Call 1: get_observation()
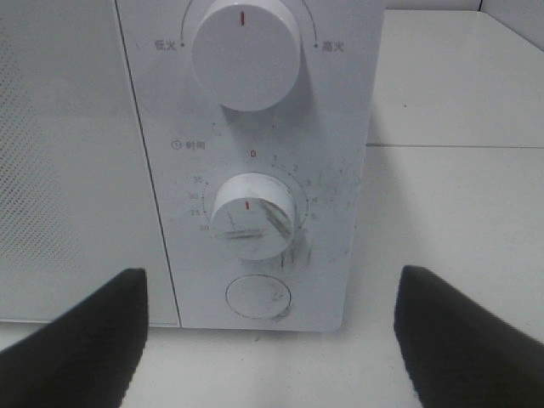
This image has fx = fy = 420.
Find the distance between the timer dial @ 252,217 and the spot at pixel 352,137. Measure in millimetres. The estimated distance from the spot at pixel 352,137 to the timer dial @ 252,217 is 53 millimeters.
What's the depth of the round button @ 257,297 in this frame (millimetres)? The camera is separated from the round button @ 257,297 by 232 millimeters.
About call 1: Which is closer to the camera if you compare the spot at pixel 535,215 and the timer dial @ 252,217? For the spot at pixel 535,215 versus the timer dial @ 252,217, closer to the camera is the timer dial @ 252,217.
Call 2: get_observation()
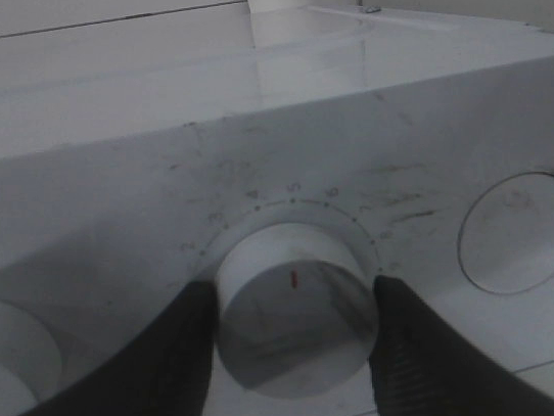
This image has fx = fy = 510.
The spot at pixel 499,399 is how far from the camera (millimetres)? Looking through the camera, the spot at pixel 499,399 is about 71 millimeters away.
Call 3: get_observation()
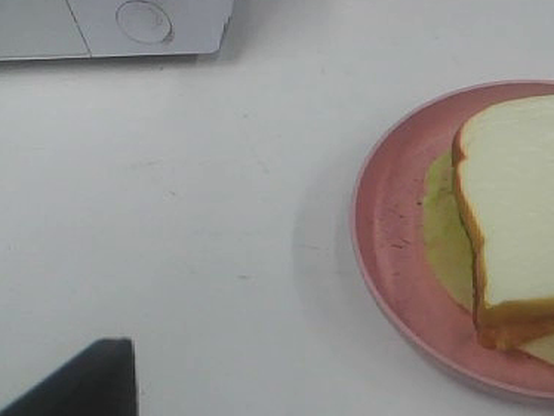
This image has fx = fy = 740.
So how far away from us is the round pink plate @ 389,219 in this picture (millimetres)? The round pink plate @ 389,219 has a depth from the camera of 413 millimeters.
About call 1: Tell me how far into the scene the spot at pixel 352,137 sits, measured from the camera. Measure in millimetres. From where the picture was taken, the spot at pixel 352,137 is about 174 millimeters away.
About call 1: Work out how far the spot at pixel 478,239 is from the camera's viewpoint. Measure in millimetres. The spot at pixel 478,239 is at a depth of 341 millimeters.
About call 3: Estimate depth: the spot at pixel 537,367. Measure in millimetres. The range from the camera to the spot at pixel 537,367 is 348 millimeters.
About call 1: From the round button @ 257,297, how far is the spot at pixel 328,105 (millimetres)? Measured in 3D, the distance from the round button @ 257,297 to the spot at pixel 328,105 is 118 millimeters.
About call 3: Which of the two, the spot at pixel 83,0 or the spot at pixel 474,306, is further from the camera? From the camera's viewpoint, the farther of the spot at pixel 83,0 and the spot at pixel 474,306 is the spot at pixel 83,0.
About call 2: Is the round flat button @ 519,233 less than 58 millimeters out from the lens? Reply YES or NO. NO
